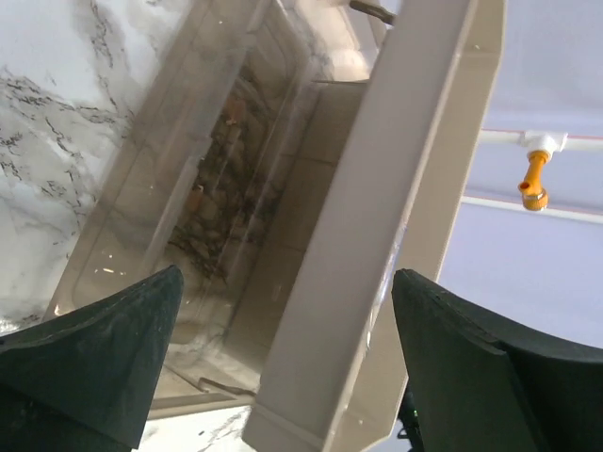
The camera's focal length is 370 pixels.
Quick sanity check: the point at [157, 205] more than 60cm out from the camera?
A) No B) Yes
A) No
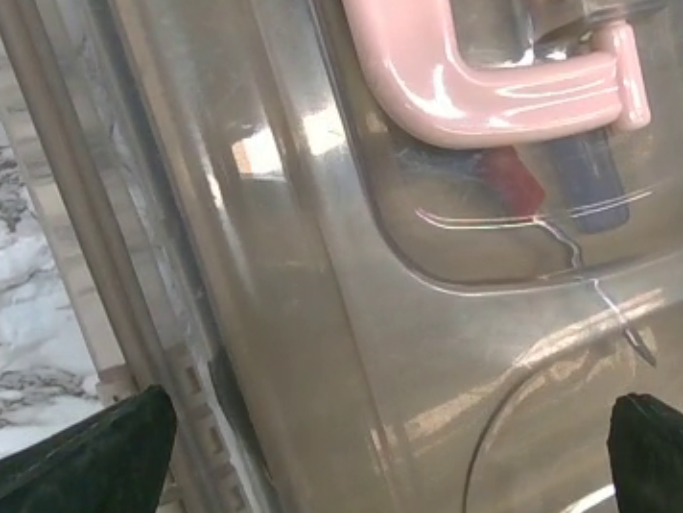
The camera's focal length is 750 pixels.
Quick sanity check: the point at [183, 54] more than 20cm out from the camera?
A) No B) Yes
A) No
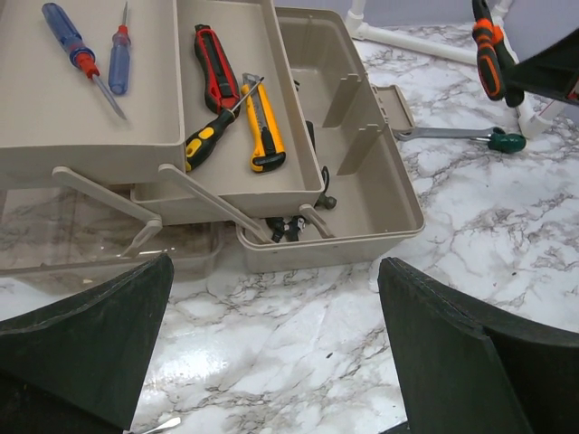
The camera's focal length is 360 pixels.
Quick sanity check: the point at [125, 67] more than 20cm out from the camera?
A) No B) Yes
B) Yes
